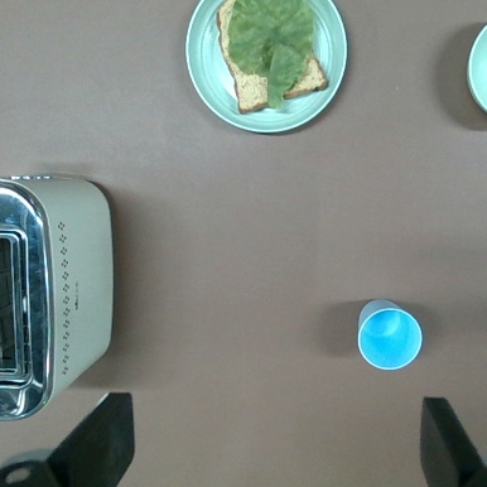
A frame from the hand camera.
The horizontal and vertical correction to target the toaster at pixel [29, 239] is 27 centimeters left and 3 centimeters up.
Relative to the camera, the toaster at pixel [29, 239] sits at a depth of 48 centimeters.
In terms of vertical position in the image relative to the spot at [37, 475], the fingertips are further up.
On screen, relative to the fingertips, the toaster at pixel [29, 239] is higher.
